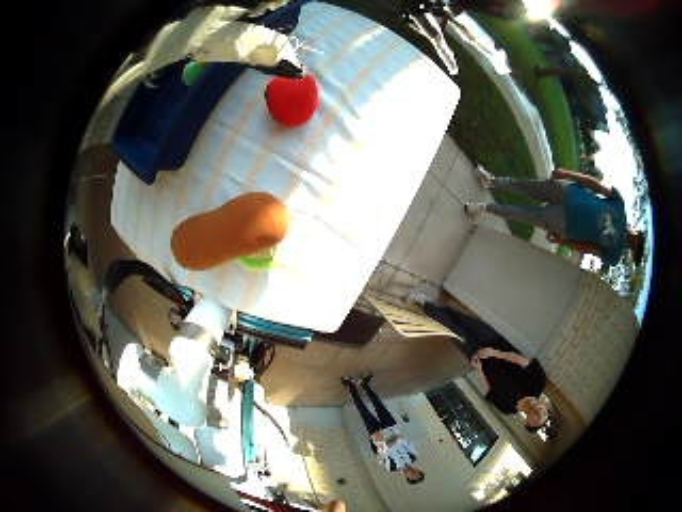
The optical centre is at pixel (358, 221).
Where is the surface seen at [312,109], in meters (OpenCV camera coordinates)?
(-0.062, -0.185, 0.190)

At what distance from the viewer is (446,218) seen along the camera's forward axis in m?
1.35

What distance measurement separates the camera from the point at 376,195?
29.8cm

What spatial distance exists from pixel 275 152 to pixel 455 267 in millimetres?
1823

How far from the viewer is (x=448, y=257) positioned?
1.50 metres

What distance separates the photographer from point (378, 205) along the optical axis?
30.6cm

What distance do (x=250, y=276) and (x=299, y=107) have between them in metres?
0.29

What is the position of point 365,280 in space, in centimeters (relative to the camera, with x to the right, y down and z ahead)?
(2.2, 9.4, 34.9)

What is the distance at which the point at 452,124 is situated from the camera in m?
1.09

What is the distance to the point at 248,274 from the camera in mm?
268

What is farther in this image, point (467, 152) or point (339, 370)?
point (339, 370)

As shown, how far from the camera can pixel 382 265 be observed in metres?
1.28

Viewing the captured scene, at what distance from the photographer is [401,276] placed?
138.0 cm

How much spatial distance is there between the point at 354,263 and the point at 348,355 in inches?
68.65

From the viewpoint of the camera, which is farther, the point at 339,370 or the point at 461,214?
the point at 339,370

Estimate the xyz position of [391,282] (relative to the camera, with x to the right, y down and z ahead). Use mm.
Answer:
(312, 392, 1364)

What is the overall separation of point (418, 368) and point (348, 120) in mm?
3302

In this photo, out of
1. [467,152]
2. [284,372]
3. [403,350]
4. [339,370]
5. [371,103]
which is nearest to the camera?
[371,103]

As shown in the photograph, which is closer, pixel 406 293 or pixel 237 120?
pixel 237 120

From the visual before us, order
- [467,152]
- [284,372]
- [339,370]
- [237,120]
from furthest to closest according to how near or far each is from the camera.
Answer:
[339,370] > [284,372] > [467,152] > [237,120]

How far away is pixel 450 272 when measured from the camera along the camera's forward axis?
157.5 cm

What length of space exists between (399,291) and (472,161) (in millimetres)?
1456

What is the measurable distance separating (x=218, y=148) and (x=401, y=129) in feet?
1.10
